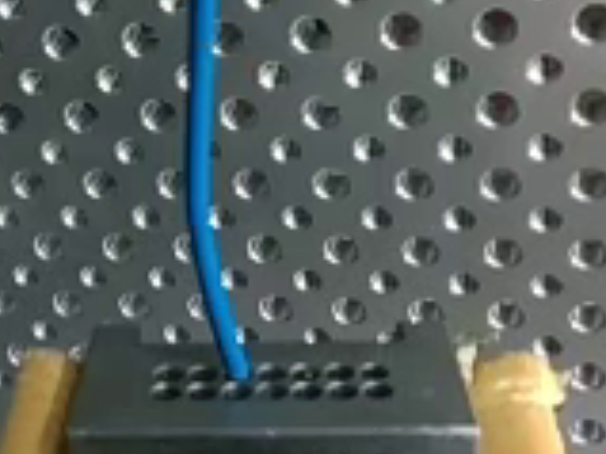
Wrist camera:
measured distance the surface at (x=600, y=51) to the surface at (x=89, y=173): 13 centimeters
the surface at (x=600, y=51) z-depth: 24 centimeters
distance from the surface at (x=348, y=284) to the surface at (x=459, y=288): 3 centimeters
depth to the surface at (x=89, y=173): 29 centimeters
